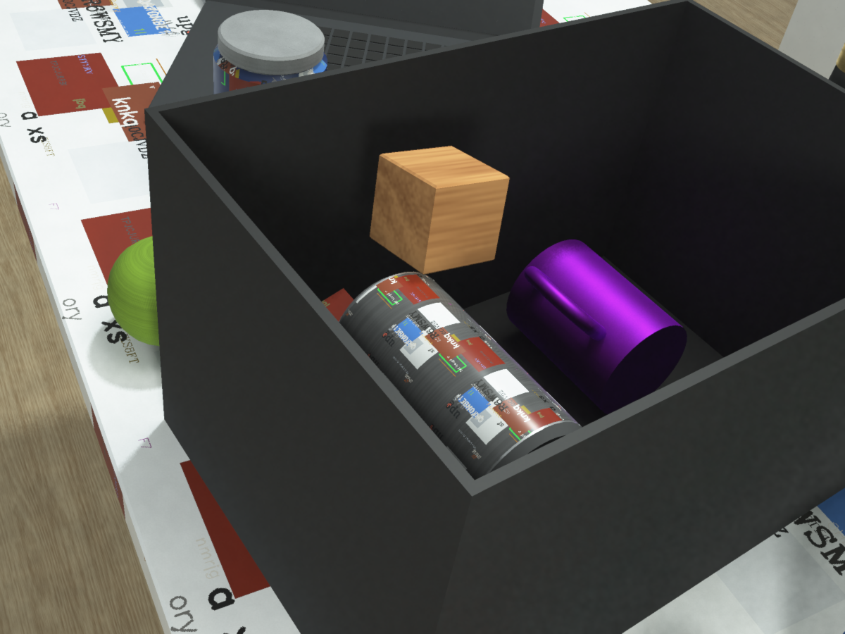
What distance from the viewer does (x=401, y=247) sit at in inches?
19.56

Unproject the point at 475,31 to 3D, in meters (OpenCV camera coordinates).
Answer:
(0.056, -0.299, 1.025)

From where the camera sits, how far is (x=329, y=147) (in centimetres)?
54.2

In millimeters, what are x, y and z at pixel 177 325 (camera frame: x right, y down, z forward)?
(-131, 4, 525)

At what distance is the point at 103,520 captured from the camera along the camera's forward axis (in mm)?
1540

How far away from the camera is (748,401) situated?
1.379 feet

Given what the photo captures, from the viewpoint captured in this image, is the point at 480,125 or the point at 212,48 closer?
the point at 480,125

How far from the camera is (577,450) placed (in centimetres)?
34.5

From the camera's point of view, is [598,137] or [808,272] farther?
[598,137]

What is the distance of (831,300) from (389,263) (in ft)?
0.935

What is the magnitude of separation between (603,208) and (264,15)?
29.9cm

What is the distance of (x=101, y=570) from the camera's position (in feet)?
4.838

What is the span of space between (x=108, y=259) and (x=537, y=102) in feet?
1.081

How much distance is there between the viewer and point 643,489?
41.2cm

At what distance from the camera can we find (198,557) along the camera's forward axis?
21.24 inches

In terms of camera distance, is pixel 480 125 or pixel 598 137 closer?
pixel 480 125

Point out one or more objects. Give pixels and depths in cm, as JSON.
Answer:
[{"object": "mug", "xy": [602, 334], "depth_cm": 61.4}]

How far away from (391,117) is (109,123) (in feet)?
1.270
